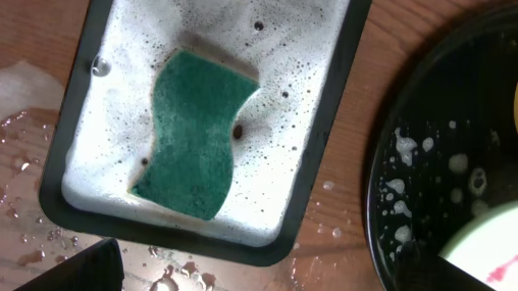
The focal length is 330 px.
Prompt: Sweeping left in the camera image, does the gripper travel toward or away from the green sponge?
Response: Toward.

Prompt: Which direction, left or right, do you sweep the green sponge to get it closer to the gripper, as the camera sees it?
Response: Right.

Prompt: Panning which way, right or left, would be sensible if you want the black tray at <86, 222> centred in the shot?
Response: Left.

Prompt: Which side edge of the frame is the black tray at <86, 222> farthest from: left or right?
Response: Right.

